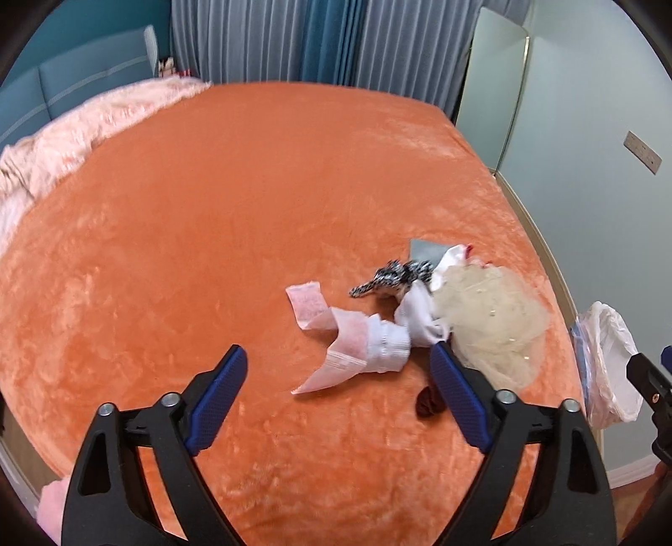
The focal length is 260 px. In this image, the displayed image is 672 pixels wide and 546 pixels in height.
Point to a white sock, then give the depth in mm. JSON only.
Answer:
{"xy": [389, 342], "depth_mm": 212}

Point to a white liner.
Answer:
[609,361]

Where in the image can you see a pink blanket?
(84,135)

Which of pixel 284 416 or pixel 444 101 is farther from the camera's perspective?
pixel 444 101

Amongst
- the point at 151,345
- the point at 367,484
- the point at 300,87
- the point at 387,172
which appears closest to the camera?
the point at 367,484

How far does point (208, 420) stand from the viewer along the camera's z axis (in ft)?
0.230

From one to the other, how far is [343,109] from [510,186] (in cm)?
151.6

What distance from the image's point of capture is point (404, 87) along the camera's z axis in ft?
4.864

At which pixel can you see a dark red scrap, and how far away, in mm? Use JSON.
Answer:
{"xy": [429, 401], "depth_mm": 200}

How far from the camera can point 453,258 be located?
278 mm

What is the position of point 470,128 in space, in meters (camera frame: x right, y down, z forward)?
(1.052, -1.140, 1.611)

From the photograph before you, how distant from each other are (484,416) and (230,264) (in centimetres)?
31.3

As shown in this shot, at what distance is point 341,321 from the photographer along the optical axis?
0.684 ft

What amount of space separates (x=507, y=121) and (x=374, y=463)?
2322 millimetres

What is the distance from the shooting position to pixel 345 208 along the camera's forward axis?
41.1 cm

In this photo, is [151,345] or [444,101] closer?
[151,345]

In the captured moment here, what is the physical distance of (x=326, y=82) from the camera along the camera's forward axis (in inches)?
59.18

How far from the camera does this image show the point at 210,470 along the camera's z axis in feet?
0.517

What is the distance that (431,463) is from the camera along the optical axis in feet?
0.597

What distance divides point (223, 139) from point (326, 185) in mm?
368

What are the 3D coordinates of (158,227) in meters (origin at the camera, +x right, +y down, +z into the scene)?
(-0.289, -0.074, 0.342)

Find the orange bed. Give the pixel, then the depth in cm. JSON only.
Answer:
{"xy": [210, 231], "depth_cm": 34.7}

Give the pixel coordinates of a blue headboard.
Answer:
(76,84)
